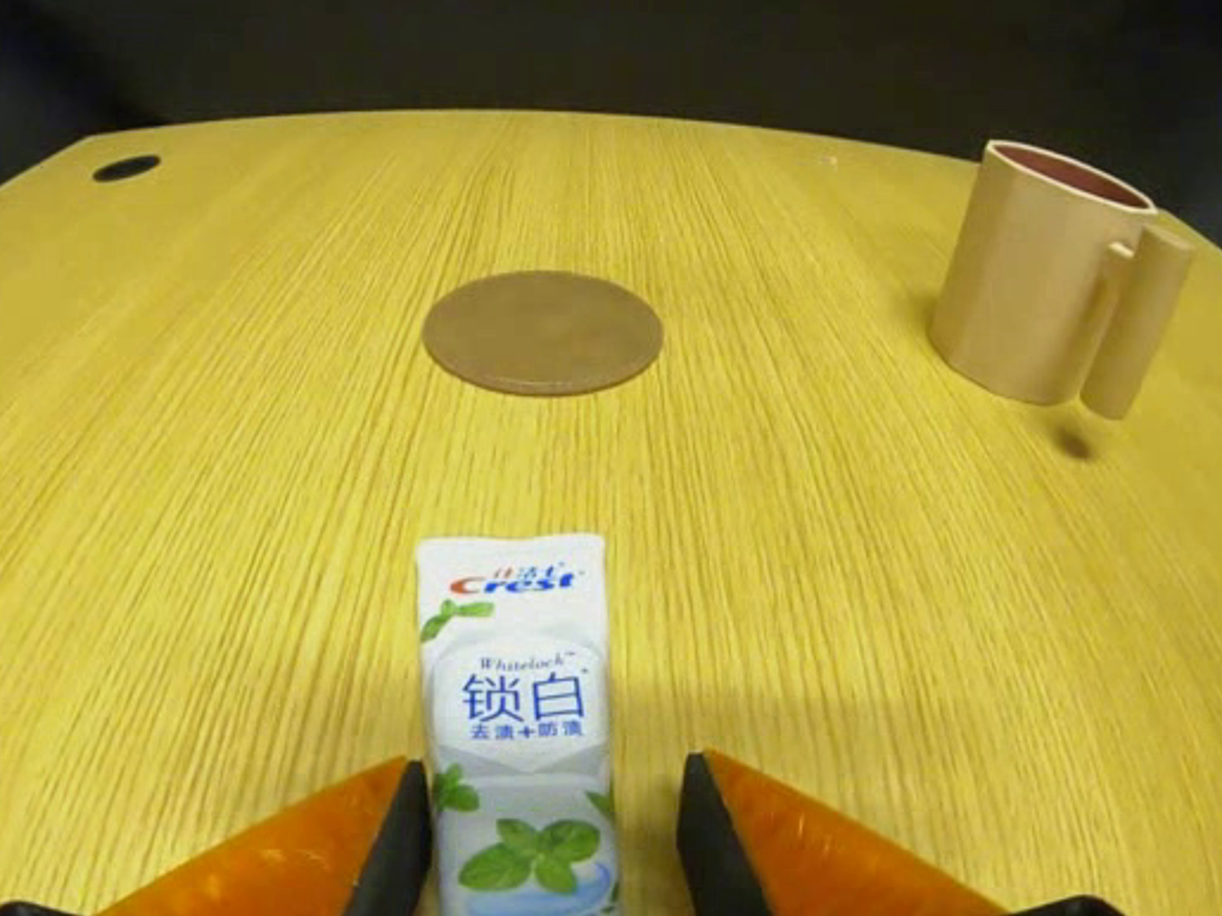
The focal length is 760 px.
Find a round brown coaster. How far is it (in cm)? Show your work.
Location: (542, 331)
Edge pixels: (421, 334), (663, 334)
Apparent span = 663 - 421 = 242 px
Actual span ≈ 9.6 cm
Depth = focal length × actual span / apparent span = 760 × 9.6 / 242 = 30.1 cm
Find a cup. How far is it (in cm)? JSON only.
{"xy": [1033, 274], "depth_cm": 24.3}
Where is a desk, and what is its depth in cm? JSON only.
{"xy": [3, 546], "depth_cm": 19.2}
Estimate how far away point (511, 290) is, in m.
0.324
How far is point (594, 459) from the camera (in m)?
0.238
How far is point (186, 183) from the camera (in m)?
0.451
